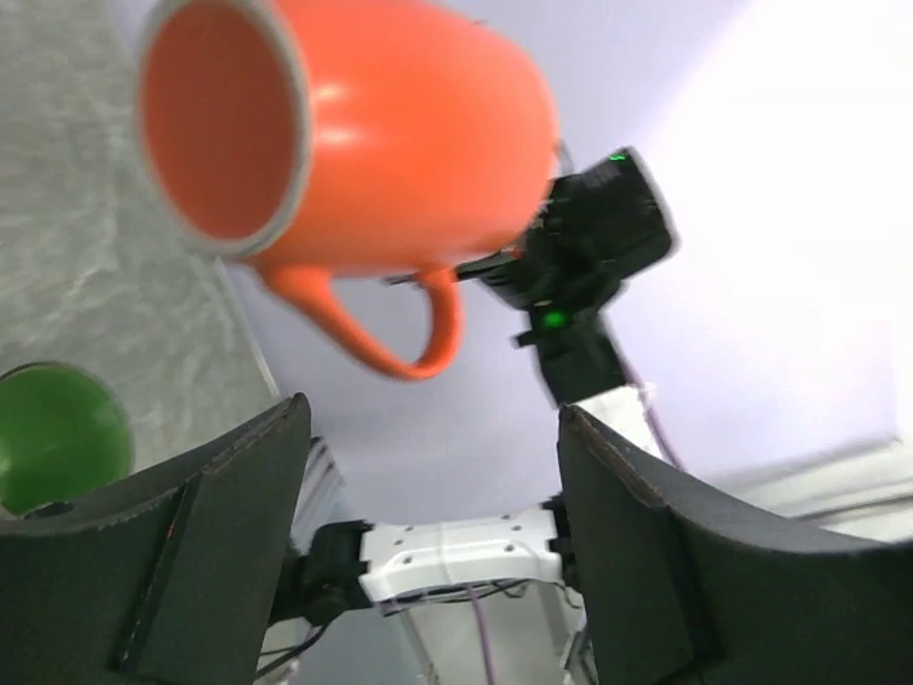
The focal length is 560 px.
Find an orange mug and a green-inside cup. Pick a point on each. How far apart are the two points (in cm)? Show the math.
Orange mug: pixel (324, 139), depth: about 11.0 cm
Green-inside cup: pixel (64, 427), depth: about 36.3 cm
Gap in the image plane: about 24.9 cm
Depth gap = 36.3 - 11.0 = 25.3 cm
Total distance = sqrt(gap in the image plane^2 + depth gap^2) = sqrt(24.9^2 + 25.3^2) = 35.5 cm
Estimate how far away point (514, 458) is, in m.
0.865
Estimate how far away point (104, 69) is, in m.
0.629
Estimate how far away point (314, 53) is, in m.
0.108
